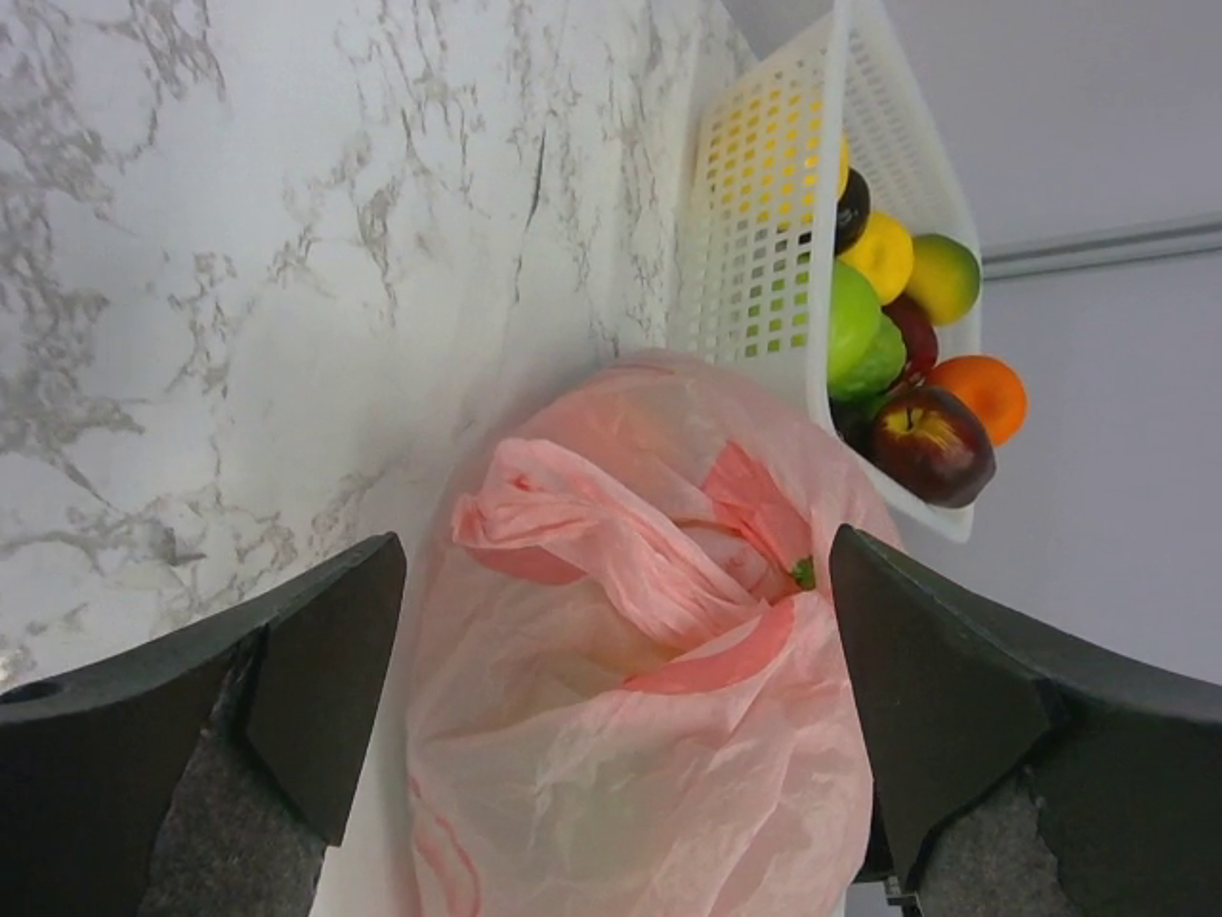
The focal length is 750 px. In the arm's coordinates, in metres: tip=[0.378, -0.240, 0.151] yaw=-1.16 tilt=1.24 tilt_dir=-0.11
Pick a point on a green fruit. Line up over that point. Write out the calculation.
Green fruit: pixel (881, 377)
Spot straight below the gripper: (247, 546)
Error right in the picture ~ 0.399 m
Error up in the picture ~ 0.108 m
Picture right, in the arm's axes = (cos(yaw), sin(yaw)) = (cos(-1.16), sin(-1.16)) = (0.399, -0.917)
Picture up, in the arm's axes = (-sin(yaw), cos(yaw)) = (0.917, 0.399)
Move = error right * picture right + error up * picture up = 0.399 * (0.399, -0.917) + 0.108 * (0.917, 0.399) = (0.258, -0.323) m
Target = tip + move = (0.378, -0.240) + (0.258, -0.323) = (0.636, -0.563) m
Length of the move = sqrt(0.258**2 + (-0.323)**2) = 0.413 m
Lined up before moving (within 0.02 m)? 0.413 >= 0.02, so no
